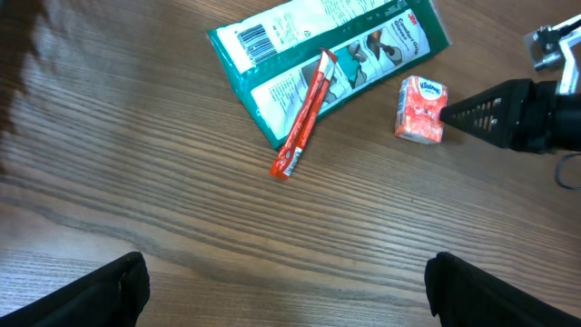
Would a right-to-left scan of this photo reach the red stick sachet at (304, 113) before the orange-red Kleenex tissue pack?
No
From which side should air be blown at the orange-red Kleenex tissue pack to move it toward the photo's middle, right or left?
Right
